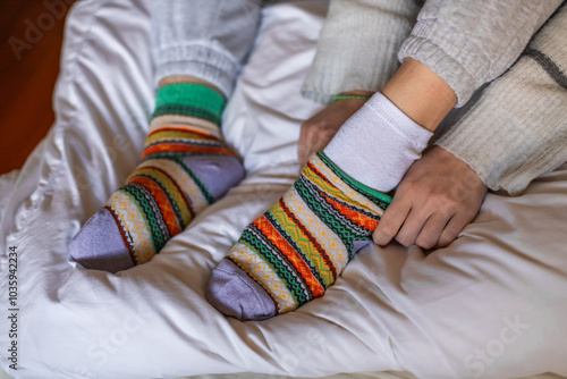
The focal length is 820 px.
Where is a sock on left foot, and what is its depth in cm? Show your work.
Location: (320, 218)
Opposite edges: (231, 316), (408, 118)
Size in pixels = √((408 − 231)² + (316 − 118)²) = 266 px
Actual size ≈ 26.3 cm
Distance from the camera = focal length × actual size / size in pixels = 820 × 26.3 / 266 = 81.1 cm
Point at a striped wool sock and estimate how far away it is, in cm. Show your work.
Location: (162, 182)
Opposite edges: (101, 268), (221, 98)
Size in pixels = √((221 − 101)² + (268 − 98)²) = 208 px
Actual size ≈ 23.6 cm
Distance from the camera = focal length × actual size / size in pixels = 820 × 23.6 / 208 = 93.0 cm
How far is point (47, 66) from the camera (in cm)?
130.2
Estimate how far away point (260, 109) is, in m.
1.014
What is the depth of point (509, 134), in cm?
82.0
